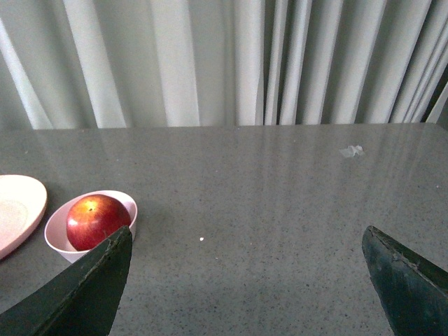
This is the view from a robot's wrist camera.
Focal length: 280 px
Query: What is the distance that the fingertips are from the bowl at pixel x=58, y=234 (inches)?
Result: It's 14.9 inches.
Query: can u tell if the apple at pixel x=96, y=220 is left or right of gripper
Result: It's left for the apple at pixel x=96, y=220.
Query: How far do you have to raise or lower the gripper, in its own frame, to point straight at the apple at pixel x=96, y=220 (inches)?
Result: It's 6.0 inches down in the gripper's frame.
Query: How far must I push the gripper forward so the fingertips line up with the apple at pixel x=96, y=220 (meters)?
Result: 0.187 meters along the approach axis.
